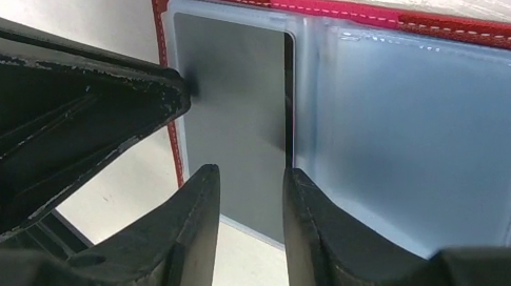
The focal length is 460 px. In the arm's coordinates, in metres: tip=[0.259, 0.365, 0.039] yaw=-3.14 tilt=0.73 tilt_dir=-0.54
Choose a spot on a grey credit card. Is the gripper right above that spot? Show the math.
Grey credit card: pixel (235, 57)
Going straight down, the gripper lands at: (284, 148)
Error right in the picture ~ -0.023 m
Error up in the picture ~ 0.029 m
Picture right, in the arm's axes = (cos(yaw), sin(yaw)) = (cos(-3.14), sin(-3.14)) = (-1.000, -0.002)
Picture up, in the arm's axes = (-sin(yaw), cos(yaw)) = (0.002, -1.000)
Move = error right * picture right + error up * picture up = -0.023 * (-1.000, -0.002) + 0.029 * (0.002, -1.000) = (0.023, -0.029) m
Goal = tip + move = (0.259, 0.365) + (0.023, -0.029) = (0.282, 0.336) m
Distance to move = sqrt(0.023**2 + (-0.029)**2) = 0.037 m
Lined up (within 0.02 m)? 0.037 >= 0.02, so no
